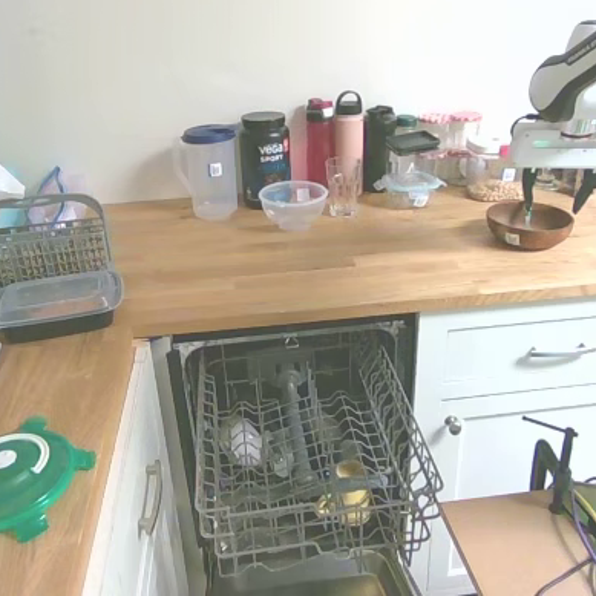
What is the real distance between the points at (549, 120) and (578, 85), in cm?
8.4
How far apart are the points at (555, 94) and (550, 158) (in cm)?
21.3
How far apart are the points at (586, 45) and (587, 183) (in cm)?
34.8
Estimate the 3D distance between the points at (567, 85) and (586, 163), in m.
0.262
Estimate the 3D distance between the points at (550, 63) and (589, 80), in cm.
8.1
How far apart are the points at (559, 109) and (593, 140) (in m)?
0.208
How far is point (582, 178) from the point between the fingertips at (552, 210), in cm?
7.8
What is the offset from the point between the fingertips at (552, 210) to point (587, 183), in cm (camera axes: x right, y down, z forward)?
4.1, -4.8, -4.7
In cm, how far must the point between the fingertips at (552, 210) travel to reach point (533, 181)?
8.3
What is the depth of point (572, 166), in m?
1.062
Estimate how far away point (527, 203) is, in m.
1.114
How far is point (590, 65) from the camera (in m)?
0.809
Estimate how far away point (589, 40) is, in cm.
81.0
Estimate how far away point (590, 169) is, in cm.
106.9
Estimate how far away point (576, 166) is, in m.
1.061
